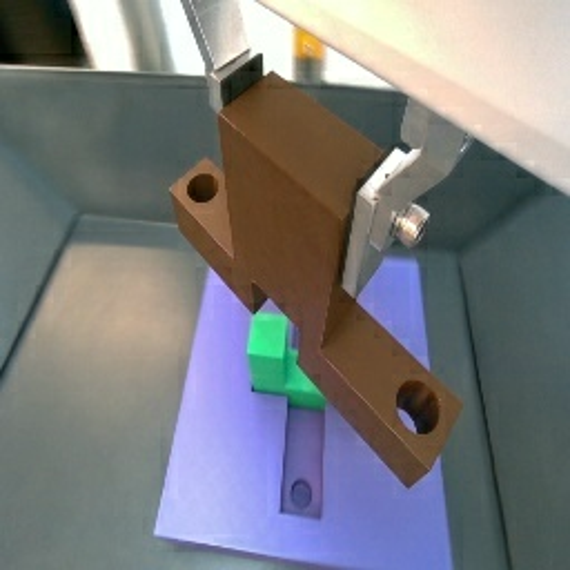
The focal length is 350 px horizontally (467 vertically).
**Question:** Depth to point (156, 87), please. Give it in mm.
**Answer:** About 390 mm.

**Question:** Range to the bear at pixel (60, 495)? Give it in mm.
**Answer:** Not visible.

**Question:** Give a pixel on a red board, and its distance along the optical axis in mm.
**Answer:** Not in this picture.

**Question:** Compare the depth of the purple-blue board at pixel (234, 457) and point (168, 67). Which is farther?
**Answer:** Point (168, 67).

